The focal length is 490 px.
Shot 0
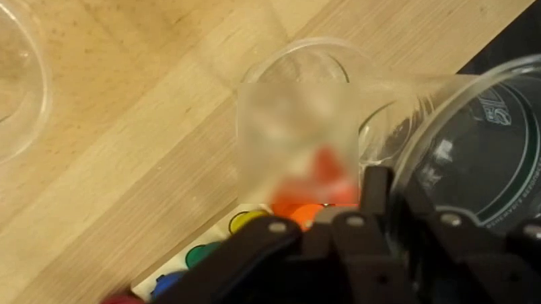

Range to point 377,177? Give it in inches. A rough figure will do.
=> 6 inches
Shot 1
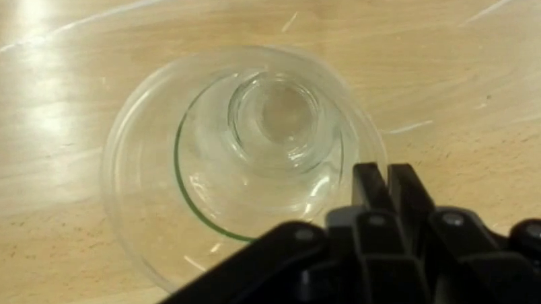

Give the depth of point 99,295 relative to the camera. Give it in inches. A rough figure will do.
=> 17 inches
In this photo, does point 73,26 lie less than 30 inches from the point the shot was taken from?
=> Yes
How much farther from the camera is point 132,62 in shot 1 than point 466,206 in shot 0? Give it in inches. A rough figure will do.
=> 8 inches
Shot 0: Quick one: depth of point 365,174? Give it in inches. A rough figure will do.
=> 6 inches
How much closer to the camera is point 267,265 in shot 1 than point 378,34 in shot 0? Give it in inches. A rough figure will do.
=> 11 inches
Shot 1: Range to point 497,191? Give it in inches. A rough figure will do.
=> 16 inches
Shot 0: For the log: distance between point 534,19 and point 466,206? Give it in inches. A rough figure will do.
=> 60 inches
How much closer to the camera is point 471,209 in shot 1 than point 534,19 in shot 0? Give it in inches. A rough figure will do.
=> 42 inches
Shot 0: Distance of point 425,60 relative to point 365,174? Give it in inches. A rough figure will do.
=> 11 inches
